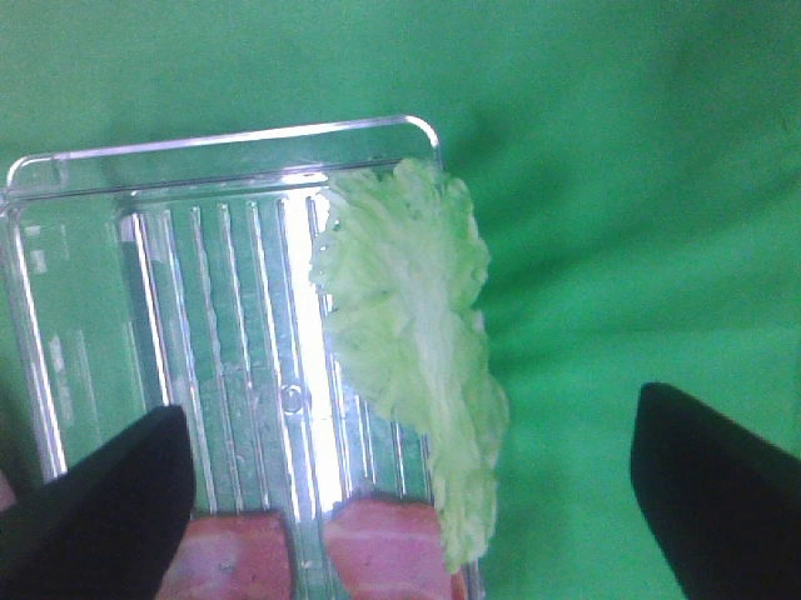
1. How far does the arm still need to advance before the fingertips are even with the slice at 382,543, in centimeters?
roughly 8.4 cm
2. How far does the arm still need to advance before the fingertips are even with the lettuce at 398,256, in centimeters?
roughly 7.0 cm
